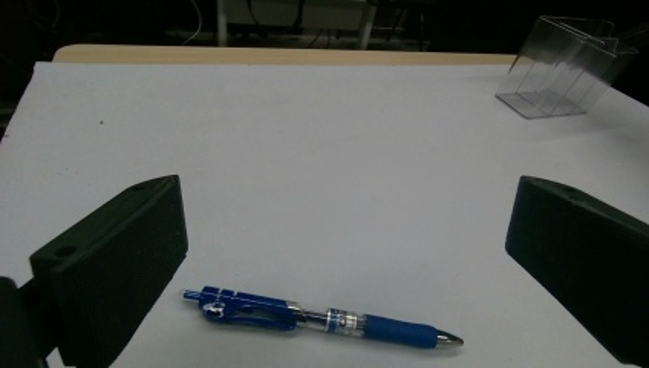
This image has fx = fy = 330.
(1) Which has more distance from the camera: the pen seen at (322, 318) or pixel (470, 249)?
Solution: pixel (470, 249)
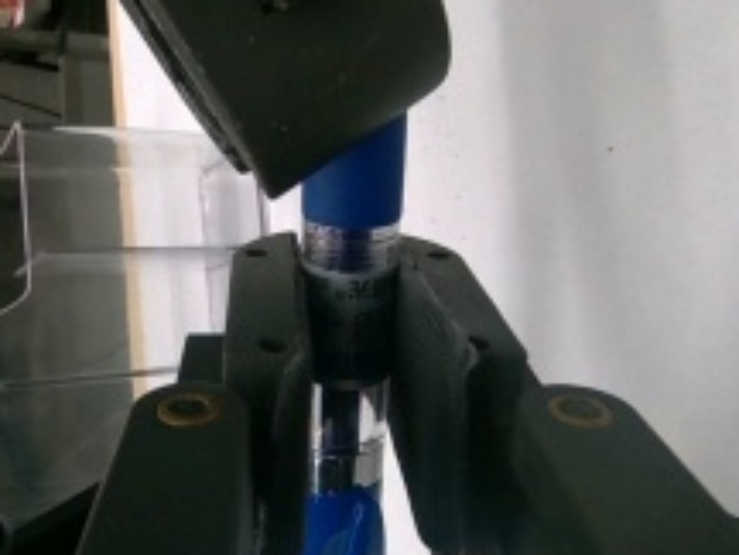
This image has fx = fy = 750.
(2) Which has more distance from the camera: pixel (624, 29) or pixel (360, 22)?
Solution: pixel (624, 29)
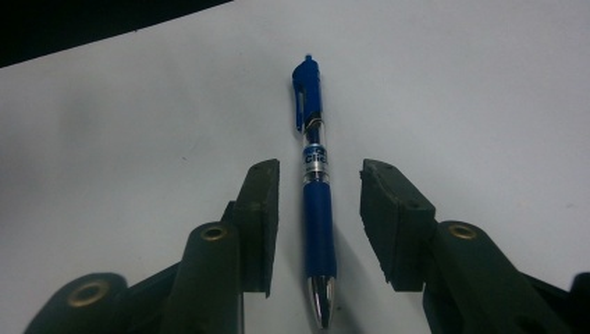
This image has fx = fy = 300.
(3) Which has more distance from the camera: the blue pen seen at (315, 202) or pixel (156, 121)?
Solution: pixel (156, 121)
